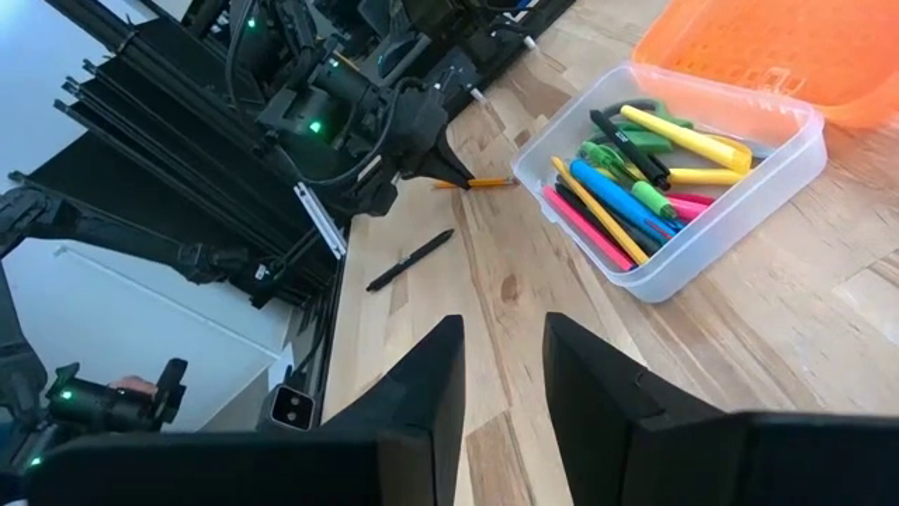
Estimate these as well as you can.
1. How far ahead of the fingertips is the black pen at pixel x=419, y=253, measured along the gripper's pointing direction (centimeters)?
39 cm
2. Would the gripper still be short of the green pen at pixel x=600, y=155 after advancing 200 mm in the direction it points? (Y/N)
Y
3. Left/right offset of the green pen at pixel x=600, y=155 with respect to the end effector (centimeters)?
right: 10 cm
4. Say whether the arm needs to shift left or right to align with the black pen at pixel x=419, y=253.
left
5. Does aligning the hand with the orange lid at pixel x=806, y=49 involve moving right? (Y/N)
Y
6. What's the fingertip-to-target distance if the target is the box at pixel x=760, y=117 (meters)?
0.24 m
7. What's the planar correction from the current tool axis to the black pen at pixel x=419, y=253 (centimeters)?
left: 6 cm and down: 13 cm
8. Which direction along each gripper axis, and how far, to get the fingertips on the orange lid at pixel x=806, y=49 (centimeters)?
right: 21 cm, up: 8 cm and forward: 22 cm
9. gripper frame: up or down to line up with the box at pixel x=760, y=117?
up
